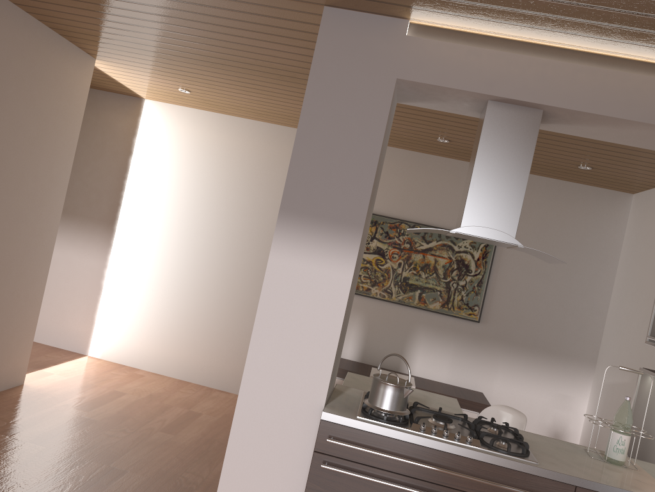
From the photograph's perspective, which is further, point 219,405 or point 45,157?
point 219,405

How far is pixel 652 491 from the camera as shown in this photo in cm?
240

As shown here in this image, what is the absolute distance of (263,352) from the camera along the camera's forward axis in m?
2.61

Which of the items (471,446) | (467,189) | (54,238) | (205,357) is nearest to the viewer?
(471,446)

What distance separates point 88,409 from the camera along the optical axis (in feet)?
14.3

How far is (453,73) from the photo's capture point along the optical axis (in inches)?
100

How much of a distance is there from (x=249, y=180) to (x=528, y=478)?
401 centimetres

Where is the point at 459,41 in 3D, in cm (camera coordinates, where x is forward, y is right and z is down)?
(258, 60, -93)

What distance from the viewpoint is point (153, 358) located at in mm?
5740

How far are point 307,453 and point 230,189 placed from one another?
3.58m

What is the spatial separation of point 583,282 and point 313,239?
11.9ft

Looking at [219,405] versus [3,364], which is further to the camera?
[219,405]

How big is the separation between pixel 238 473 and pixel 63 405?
2.36m

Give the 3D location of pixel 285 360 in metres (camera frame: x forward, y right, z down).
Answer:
(2.60, -0.19, 0.53)

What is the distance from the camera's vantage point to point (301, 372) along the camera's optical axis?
8.49 ft

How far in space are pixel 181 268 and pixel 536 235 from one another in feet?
11.4

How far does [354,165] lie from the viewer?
259 centimetres

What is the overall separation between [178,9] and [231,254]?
292cm

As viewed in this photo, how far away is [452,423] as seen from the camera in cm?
271

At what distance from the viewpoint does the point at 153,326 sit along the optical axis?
5.75 meters

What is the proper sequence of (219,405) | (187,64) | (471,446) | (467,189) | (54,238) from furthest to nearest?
(219,405) → (54,238) → (187,64) → (467,189) → (471,446)

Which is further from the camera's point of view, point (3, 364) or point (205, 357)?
point (205, 357)

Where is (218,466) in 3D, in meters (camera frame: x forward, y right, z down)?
(3.87, -0.74, 1.50)
